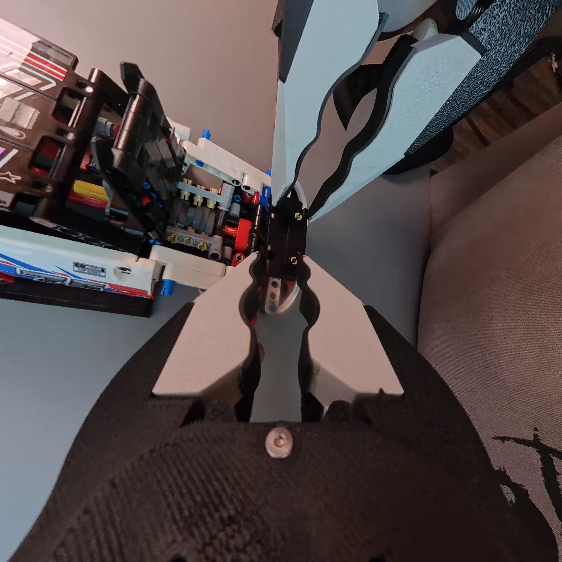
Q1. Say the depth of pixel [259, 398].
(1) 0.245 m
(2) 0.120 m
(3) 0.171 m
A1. 3

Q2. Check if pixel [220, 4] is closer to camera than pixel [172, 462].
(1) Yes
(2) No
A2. 2

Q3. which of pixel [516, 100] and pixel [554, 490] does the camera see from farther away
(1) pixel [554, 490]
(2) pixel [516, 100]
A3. 2

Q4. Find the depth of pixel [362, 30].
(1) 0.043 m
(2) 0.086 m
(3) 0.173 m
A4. 2

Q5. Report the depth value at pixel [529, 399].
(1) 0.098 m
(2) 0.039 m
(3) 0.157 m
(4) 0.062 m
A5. 3

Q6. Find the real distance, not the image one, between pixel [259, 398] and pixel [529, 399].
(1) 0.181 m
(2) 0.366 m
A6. 1

